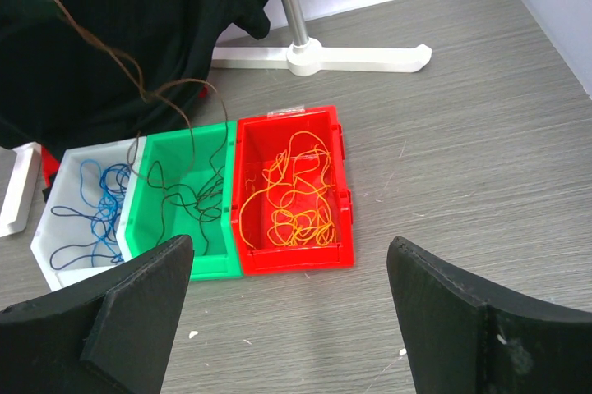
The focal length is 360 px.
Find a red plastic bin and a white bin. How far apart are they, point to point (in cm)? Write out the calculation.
Red plastic bin: at (265, 131), depth ≈ 43.6 cm
White bin: at (62, 231), depth ≈ 43.5 cm
Gap across the image ≈ 28.0 cm
Depth gap = 43.6 − 43.5 = 0.1 cm
Total distance = √(gap across the image² + depth gap²) = √(28.0² + 0.1²) = 28.0 cm
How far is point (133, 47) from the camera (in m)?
0.450
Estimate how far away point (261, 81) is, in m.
0.574
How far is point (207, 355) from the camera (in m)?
0.381
